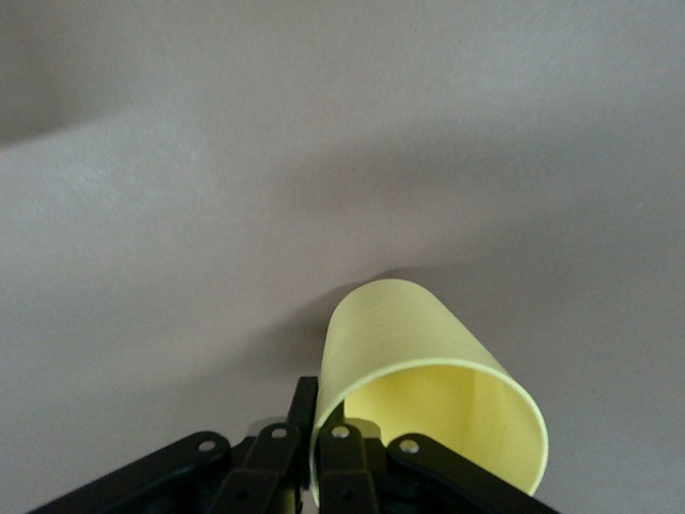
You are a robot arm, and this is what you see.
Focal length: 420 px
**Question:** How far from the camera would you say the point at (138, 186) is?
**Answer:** 19.0 cm

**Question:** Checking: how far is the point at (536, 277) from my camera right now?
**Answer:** 21.8 cm

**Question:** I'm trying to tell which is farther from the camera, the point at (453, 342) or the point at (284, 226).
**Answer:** The point at (284, 226)

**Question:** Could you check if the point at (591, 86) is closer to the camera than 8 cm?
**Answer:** No

